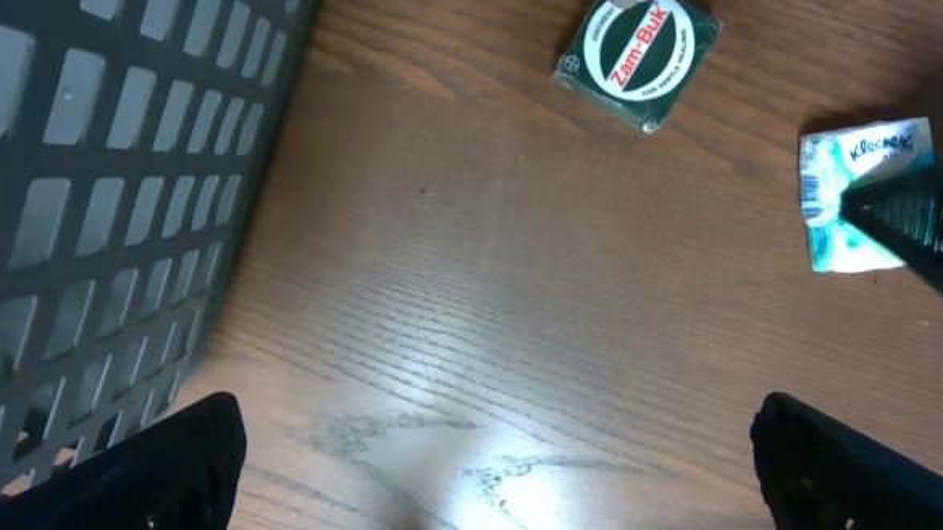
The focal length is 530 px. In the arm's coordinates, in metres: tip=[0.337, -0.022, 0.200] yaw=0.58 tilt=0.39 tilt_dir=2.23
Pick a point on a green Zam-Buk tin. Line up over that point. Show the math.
Green Zam-Buk tin: pixel (645, 37)
Spot straight below the gripper: (504, 275)
Error right in the picture ≈ 0.070 m
Error up in the picture ≈ 0.125 m
Picture right, in the arm's axes = (cos(yaw), sin(yaw)) = (cos(0.58), sin(0.58)) = (0.836, 0.548)
Picture up, in the arm's axes = (-sin(yaw), cos(yaw)) = (-0.548, 0.836)
Move = error right × picture right + error up × picture up = 0.070 × (0.836, 0.548) + 0.125 × (-0.548, 0.836) = (-0.010, 0.143) m
New position = tip + move = (0.337, -0.022) + (-0.010, 0.143) = (0.327, 0.121) m
Distance to move = √((-0.010)² + 0.143²) = 0.143 m
Already lined up (within 0.02 m)? 0.143 ≥ 0.02, so no
